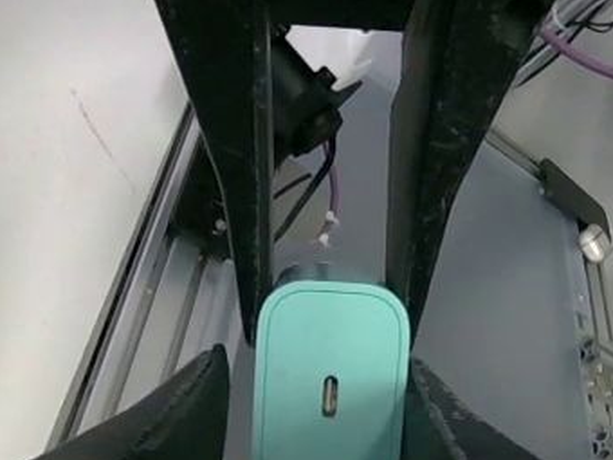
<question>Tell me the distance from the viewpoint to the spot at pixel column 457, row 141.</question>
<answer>5.0 in</answer>
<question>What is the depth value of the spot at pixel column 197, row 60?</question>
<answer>4.6 in</answer>
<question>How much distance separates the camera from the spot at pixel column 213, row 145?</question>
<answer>5.0 in</answer>
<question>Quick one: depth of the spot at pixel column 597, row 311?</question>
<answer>33.9 in</answer>
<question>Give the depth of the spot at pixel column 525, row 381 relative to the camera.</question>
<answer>27.8 in</answer>
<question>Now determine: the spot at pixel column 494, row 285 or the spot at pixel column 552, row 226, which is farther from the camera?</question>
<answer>the spot at pixel column 552, row 226</answer>
